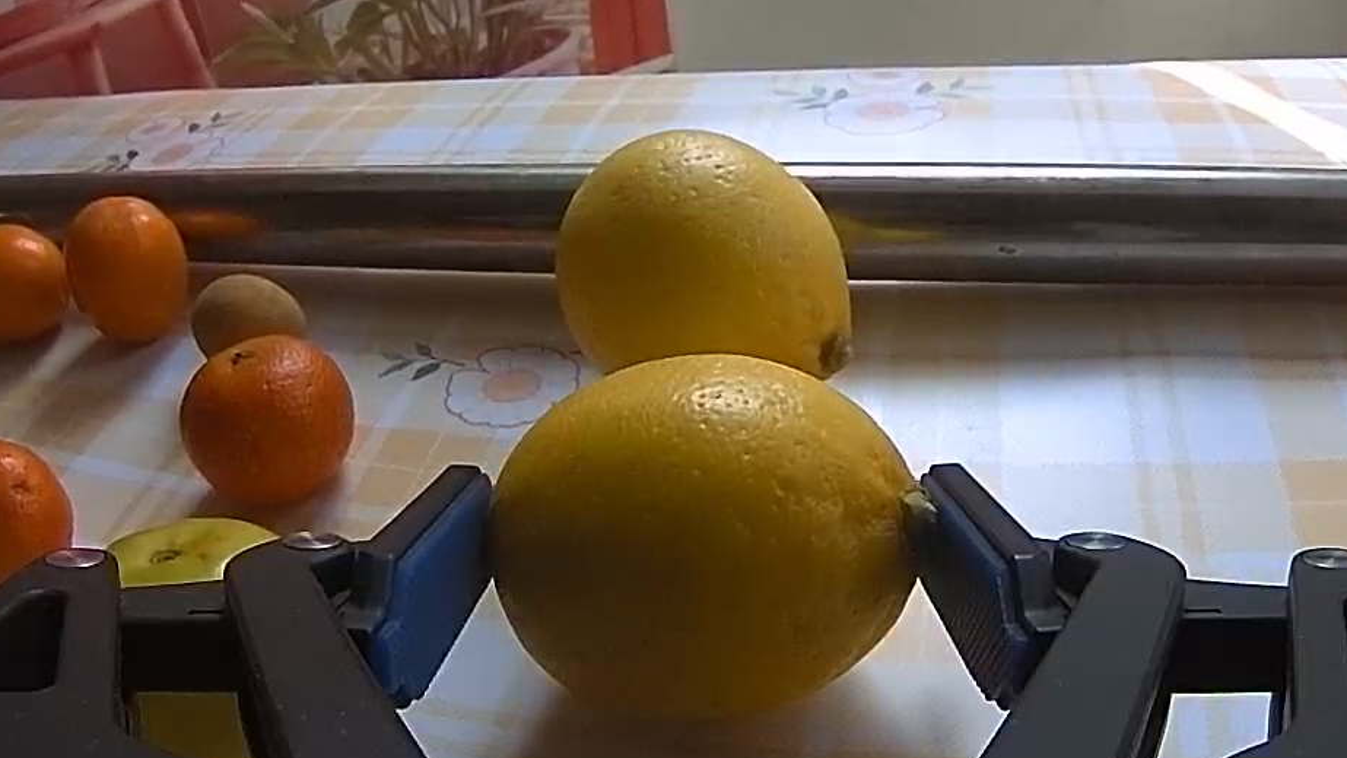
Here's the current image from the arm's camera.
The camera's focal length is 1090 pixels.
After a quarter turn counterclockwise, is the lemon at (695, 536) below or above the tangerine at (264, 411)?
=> above
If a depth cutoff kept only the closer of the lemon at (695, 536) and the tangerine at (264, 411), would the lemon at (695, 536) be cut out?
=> no
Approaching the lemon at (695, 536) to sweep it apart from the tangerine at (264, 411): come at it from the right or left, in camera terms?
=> left
